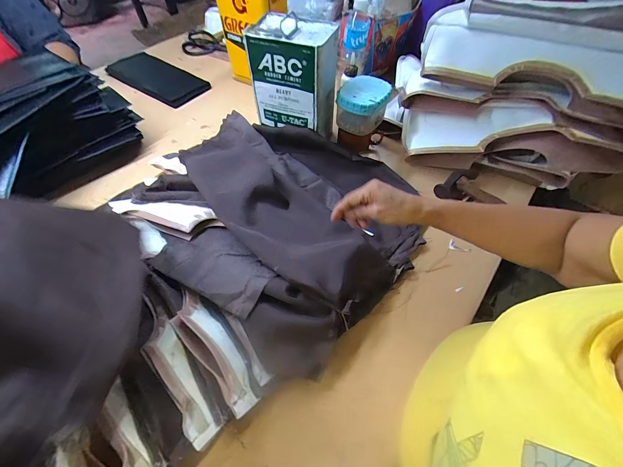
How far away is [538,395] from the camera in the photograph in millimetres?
186

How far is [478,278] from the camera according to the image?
466mm

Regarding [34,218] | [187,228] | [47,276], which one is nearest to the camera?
[47,276]

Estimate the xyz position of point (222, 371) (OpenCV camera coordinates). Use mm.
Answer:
(-111, 173, 346)

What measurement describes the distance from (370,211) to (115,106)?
603mm

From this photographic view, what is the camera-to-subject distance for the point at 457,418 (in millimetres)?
227

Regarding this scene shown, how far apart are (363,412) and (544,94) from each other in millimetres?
647

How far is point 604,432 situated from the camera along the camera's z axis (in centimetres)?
14.7

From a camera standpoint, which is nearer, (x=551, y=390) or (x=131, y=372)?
(x=551, y=390)

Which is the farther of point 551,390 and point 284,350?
point 284,350

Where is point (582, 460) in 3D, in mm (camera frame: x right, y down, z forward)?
(145, 122, 148)

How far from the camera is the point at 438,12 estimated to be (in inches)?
22.29

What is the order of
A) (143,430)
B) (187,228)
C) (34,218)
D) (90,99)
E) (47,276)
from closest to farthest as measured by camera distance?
(47,276)
(34,218)
(143,430)
(187,228)
(90,99)

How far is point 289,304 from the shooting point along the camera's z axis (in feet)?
1.283

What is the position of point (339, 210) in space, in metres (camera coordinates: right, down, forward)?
(0.039, -0.033, 0.387)

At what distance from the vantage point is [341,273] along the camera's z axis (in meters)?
0.408

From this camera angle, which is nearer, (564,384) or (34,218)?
(564,384)

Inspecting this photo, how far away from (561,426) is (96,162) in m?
0.849

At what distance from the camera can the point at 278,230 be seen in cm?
45.5

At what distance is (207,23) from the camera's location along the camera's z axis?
98.1 centimetres

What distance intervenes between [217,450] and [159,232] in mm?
345

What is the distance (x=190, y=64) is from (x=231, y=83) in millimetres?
174

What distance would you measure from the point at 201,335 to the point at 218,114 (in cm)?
57.5
